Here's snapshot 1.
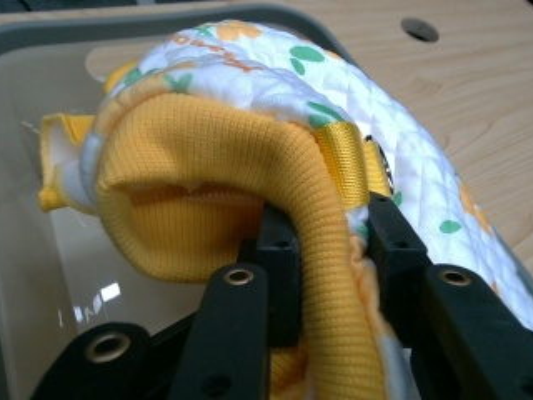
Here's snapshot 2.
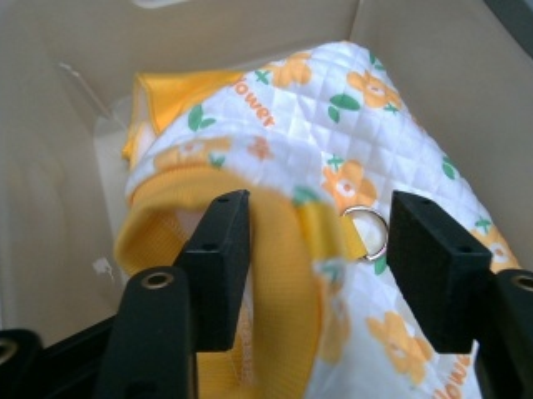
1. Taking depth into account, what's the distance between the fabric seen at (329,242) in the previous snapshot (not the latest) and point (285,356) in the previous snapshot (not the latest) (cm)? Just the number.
2.7
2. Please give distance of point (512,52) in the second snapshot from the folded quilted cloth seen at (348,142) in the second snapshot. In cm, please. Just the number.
7.1
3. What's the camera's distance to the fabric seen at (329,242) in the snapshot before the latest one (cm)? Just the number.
7.9
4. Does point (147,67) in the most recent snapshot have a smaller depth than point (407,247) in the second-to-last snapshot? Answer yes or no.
no
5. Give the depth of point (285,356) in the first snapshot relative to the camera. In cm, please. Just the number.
8.0
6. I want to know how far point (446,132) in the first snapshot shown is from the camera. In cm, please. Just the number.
32.6
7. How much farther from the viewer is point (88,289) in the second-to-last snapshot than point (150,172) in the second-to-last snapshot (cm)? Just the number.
11.0
